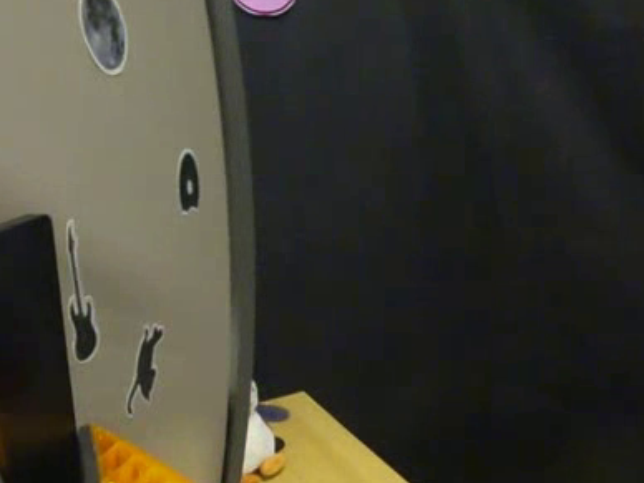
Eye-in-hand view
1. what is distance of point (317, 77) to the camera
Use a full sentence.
Relative to the camera, point (317, 77) sits at a depth of 951 millimetres.
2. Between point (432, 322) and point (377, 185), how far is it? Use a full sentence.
In the real scene, point (377, 185) and point (432, 322) are separated by 378 millimetres, point to point.
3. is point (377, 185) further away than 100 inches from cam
no
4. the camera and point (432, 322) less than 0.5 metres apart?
no
